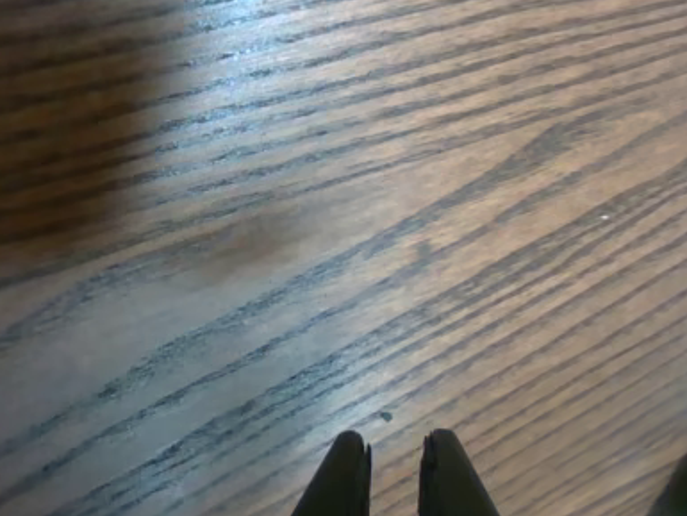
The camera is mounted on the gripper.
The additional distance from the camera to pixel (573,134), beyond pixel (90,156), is 32 mm.
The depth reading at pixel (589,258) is 147 mm.
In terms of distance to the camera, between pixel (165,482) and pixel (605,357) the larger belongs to pixel (605,357).
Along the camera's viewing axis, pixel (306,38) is 104 mm out.
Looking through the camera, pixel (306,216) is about 116 mm away.
